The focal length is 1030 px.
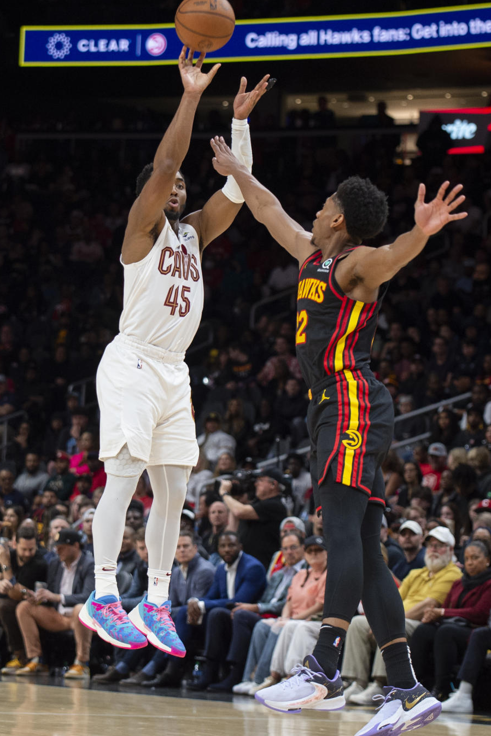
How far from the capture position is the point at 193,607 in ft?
29.5

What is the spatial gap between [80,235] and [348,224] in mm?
14659

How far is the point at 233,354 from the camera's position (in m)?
14.8

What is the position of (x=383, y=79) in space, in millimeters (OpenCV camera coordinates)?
(2684, -5630, 20048)

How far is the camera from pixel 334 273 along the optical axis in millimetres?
4311

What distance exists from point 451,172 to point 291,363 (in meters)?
4.92

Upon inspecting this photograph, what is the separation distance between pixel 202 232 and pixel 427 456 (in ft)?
20.5

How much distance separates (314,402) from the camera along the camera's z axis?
14.4 feet

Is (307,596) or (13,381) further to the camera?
(13,381)

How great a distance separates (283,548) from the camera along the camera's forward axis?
9.07 m

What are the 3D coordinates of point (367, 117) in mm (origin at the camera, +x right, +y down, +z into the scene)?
(2294, -4707, 19284)

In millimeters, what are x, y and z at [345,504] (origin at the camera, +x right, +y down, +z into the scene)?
(400, 549, 4122)

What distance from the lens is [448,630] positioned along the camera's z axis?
792 cm

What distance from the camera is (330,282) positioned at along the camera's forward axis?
4315mm

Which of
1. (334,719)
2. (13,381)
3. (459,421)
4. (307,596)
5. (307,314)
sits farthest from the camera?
(13,381)

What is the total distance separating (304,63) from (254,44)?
311cm

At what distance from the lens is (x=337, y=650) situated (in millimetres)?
4107

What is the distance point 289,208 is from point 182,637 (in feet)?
32.2

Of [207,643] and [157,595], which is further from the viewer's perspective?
[207,643]

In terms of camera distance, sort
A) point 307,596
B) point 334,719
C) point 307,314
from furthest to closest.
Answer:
point 307,596, point 334,719, point 307,314

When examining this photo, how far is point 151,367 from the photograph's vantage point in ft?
16.2

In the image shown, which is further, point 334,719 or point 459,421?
point 459,421

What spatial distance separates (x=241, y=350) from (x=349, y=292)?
10500 millimetres
